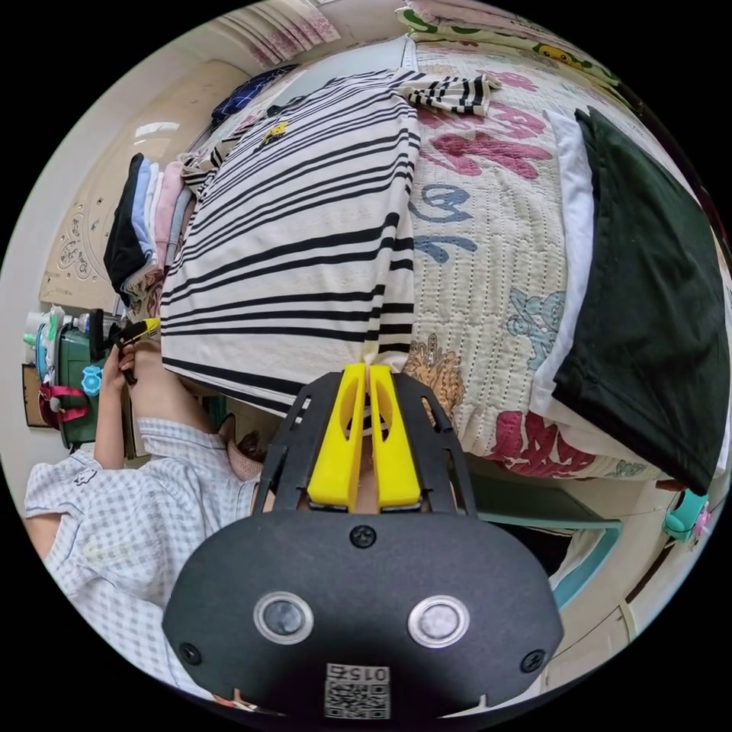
**Question:** Is point <242, 499> less than 60 centimetres from the camera?
**Answer:** yes

**Question:** Camera distance of point <399, 184>? Give it in cm.
**Answer:** 16.5

**Question:** Tell me the distance from the viewpoint to point <444, 284>. Give it in cm.
**Answer:** 16.4

**Question:** Which one is deeper in the image, point <275, 207> or point <445, 258>?
**Answer:** point <275, 207>

**Question:** I want to know how far point <419, 260> is from the camera. Give it in cm.
**Answer:** 17.1

**Question:** What distance is point <385, 252> from the camera at? Give it in cm.
**Answer:** 16.8

**Question:** Not the pixel distance, the real one: how far is point <275, 207> from point <399, 184>? Give it in cm.
**Answer:** 16.3

